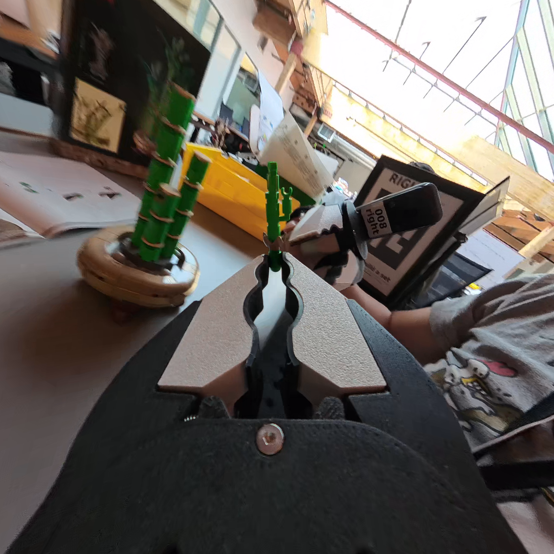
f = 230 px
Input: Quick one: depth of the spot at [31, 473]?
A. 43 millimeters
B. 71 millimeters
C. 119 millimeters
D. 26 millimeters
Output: C
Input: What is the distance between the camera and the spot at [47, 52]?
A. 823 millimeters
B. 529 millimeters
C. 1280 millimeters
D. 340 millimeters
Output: C
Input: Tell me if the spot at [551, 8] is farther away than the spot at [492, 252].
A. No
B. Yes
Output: B
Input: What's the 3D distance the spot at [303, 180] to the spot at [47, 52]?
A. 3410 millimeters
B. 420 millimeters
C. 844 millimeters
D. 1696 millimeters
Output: D
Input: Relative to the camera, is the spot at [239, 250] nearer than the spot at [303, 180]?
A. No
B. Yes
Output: B
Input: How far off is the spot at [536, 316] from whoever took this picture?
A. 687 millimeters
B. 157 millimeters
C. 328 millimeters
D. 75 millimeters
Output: C
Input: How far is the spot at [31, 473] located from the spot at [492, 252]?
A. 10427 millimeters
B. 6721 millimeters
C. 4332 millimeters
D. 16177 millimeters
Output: C
